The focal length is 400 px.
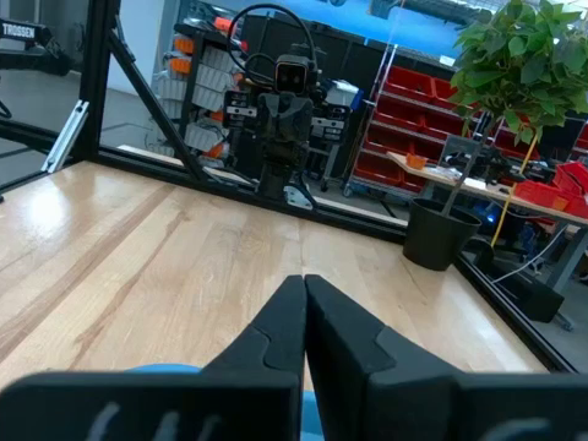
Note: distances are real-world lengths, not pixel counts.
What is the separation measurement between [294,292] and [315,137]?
0.569 meters

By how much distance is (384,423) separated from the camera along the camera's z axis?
0.171 feet

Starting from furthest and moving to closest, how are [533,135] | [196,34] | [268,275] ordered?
1. [196,34]
2. [533,135]
3. [268,275]

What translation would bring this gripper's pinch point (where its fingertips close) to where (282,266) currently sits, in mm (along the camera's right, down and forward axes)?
(-19, 43, 422)

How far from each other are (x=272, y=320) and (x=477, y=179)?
9.633 feet

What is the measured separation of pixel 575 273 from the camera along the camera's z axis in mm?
3849

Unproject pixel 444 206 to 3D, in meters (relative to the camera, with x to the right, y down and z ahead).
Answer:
(0.266, -0.025, 0.728)

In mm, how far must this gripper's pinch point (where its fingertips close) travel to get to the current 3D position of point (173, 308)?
301

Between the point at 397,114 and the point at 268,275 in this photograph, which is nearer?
the point at 268,275

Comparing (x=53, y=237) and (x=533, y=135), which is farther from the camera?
(x=533, y=135)

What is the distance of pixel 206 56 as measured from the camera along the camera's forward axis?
2.569 metres

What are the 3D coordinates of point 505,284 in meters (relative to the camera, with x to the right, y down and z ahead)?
(1.500, 0.459, 2.932)

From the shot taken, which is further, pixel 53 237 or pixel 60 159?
pixel 60 159

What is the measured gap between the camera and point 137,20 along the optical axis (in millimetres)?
4207

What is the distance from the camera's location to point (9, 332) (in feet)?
0.935

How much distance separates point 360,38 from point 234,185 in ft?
14.136

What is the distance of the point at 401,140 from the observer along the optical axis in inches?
175.87

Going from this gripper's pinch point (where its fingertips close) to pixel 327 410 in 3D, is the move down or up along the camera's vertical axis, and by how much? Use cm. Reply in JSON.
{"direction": "down", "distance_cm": 1.9}

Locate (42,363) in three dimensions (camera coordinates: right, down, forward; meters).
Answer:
(-0.182, 0.103, 0.269)

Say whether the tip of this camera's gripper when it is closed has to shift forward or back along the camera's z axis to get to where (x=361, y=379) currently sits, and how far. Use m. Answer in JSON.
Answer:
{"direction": "back", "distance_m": 0.050}

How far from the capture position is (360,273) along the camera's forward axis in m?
0.587

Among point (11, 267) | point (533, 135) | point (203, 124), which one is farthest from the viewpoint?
point (203, 124)

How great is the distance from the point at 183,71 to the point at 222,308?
2459 mm

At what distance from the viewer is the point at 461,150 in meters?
2.862

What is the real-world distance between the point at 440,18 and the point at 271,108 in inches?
188.61

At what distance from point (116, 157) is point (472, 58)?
0.607 m

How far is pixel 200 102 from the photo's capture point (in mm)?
2637
